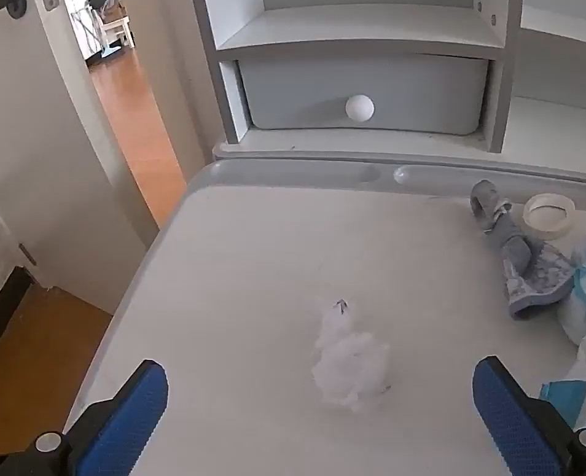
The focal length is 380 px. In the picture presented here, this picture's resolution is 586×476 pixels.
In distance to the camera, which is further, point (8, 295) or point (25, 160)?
point (8, 295)

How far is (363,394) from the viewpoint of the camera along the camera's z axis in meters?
0.177

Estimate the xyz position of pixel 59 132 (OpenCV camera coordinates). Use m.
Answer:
(-0.347, -0.159, 0.468)

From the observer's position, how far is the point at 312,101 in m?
0.341

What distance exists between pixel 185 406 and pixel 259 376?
0.045 metres

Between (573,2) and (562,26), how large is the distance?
0.373 feet

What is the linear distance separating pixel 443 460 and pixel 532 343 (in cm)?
8.7

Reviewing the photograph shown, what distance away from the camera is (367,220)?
26.6 centimetres

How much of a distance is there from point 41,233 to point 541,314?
1.032 m

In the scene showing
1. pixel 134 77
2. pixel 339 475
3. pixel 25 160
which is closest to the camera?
pixel 339 475

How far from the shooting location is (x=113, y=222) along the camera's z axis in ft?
1.939

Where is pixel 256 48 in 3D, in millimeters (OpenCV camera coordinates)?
(-33, -162, 294)

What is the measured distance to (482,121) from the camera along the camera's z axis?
1.024ft

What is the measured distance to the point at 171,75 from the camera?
1.661 feet

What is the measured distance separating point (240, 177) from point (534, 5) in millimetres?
381

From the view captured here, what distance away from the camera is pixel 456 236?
0.244 metres

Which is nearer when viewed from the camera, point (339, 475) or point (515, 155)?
point (339, 475)

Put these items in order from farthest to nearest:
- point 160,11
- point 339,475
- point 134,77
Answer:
point 134,77 → point 160,11 → point 339,475

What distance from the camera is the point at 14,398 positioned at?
88.1 centimetres

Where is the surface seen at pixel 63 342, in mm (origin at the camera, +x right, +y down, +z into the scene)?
(-737, 320, 1011)

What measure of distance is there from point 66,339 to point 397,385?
1169 mm

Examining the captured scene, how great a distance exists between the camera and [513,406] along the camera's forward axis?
0.077 meters

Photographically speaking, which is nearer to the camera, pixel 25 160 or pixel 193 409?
pixel 193 409
